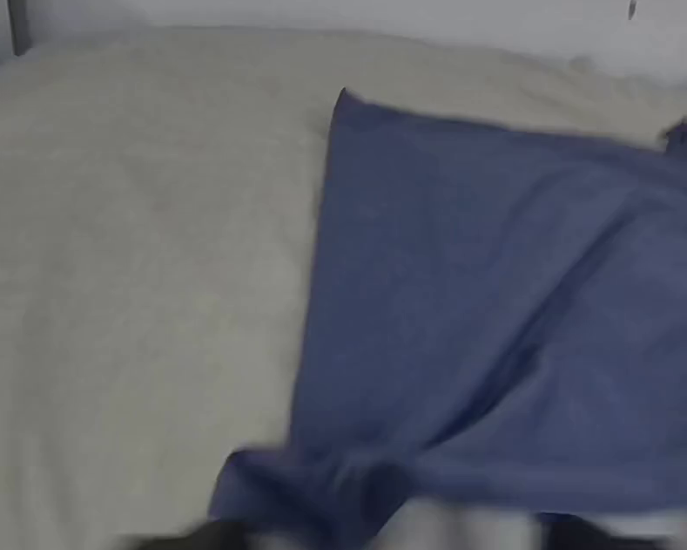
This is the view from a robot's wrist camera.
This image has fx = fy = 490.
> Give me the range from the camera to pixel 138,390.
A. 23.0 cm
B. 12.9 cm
A
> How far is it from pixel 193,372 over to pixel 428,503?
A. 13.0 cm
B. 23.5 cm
A
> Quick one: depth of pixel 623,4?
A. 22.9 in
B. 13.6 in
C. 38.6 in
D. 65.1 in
C
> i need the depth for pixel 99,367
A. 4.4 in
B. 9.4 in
B
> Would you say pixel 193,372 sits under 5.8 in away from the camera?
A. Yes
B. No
B
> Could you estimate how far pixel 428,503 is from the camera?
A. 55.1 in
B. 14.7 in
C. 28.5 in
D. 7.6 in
D
